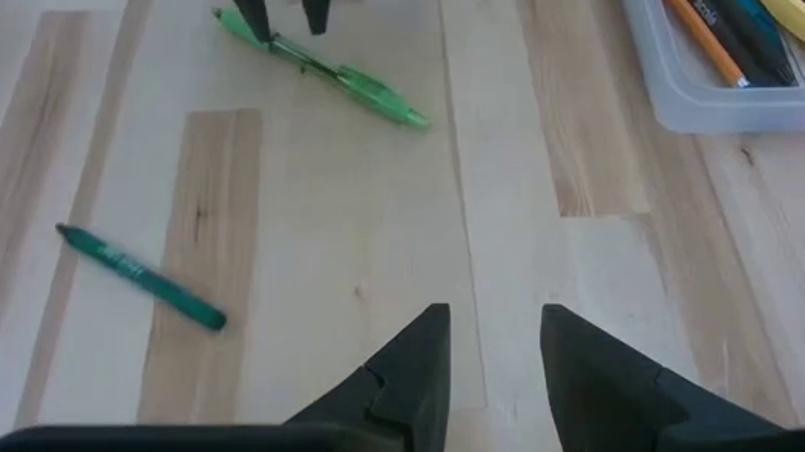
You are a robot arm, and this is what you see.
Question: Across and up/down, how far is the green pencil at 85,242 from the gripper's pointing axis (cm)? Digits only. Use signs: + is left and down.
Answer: 16.9, 2.1

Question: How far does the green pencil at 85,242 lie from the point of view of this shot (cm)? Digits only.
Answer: 21.4

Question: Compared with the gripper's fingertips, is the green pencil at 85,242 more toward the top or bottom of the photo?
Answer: top

